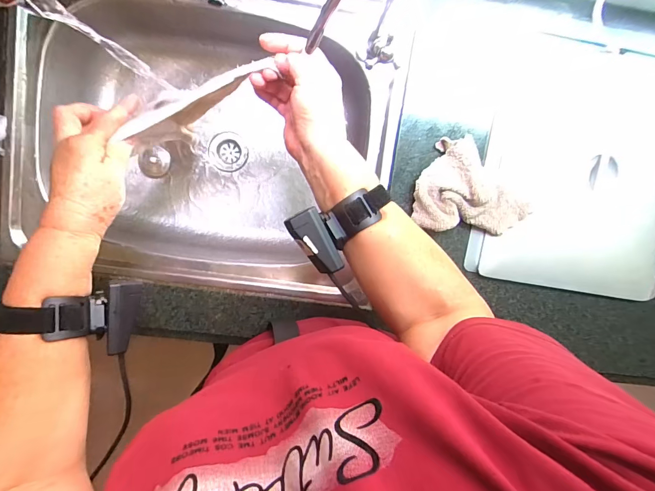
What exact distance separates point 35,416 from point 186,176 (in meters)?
0.396

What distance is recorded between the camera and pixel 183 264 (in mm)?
481

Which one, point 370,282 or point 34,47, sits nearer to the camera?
point 370,282

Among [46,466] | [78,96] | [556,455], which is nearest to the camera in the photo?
[556,455]

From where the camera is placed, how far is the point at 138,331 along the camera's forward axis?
47.2cm

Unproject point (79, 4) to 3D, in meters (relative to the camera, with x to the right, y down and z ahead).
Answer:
(-0.302, -0.293, 0.428)

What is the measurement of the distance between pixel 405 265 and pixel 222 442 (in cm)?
20.4

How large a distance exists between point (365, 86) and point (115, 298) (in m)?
0.391

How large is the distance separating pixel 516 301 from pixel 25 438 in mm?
553

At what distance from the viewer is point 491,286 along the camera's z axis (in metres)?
0.497

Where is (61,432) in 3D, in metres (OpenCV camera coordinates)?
(-0.212, 0.148, 0.280)

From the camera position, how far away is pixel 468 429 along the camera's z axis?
0.182 meters

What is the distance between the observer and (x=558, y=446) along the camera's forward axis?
0.524 feet

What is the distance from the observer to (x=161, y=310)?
1.554 feet

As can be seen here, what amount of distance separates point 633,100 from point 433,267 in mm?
543

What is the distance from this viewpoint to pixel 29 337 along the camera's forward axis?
27.8 centimetres

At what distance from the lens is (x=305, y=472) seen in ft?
0.673

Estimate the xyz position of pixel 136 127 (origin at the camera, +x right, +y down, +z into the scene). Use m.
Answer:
(-0.193, -0.119, 0.355)

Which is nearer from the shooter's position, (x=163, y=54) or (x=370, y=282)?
(x=370, y=282)

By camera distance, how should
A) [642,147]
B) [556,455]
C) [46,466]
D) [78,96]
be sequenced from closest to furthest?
[556,455], [46,466], [78,96], [642,147]

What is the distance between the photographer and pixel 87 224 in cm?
31.2

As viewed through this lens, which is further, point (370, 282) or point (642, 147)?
point (642, 147)

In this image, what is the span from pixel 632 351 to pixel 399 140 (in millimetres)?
476
